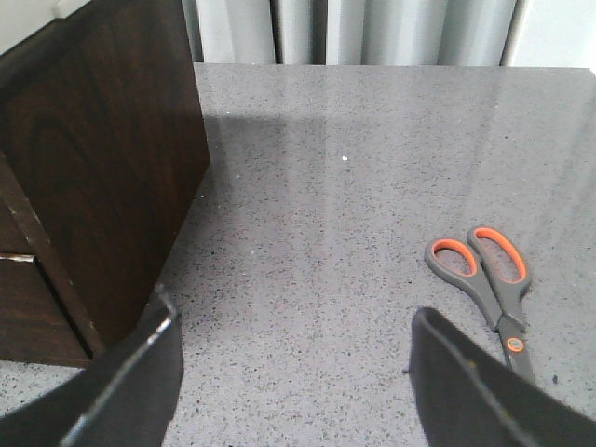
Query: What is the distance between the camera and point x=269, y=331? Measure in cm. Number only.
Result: 33.8
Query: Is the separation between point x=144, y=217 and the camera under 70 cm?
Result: yep
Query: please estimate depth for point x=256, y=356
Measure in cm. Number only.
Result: 32.2
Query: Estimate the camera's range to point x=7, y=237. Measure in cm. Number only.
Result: 23.1
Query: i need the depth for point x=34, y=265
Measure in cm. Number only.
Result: 24.0
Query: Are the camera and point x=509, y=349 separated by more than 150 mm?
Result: yep
